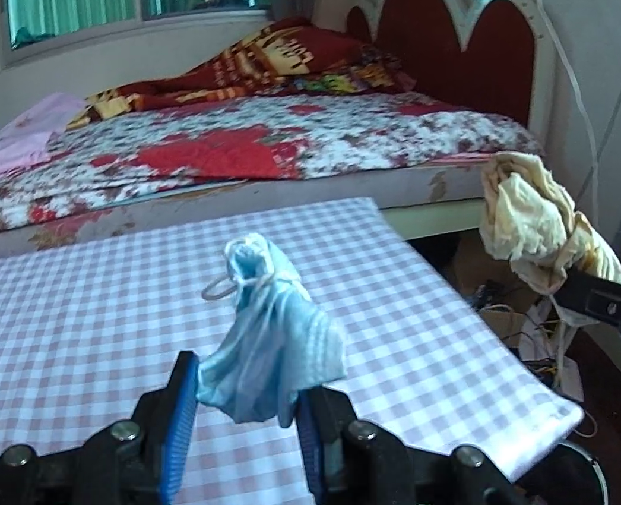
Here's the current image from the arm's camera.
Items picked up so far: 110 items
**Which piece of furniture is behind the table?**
A bed is behind the table.

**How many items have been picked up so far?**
So far, 110 items have been picked up.

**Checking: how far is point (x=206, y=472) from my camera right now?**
around 9.5 inches

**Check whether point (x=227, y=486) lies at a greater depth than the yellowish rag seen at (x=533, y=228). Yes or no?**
yes

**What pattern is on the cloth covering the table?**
Checked (gingham)

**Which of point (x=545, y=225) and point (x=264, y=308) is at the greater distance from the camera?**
point (x=545, y=225)

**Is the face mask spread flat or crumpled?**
Crumpled

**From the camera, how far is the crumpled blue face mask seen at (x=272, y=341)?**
around 4.2 inches

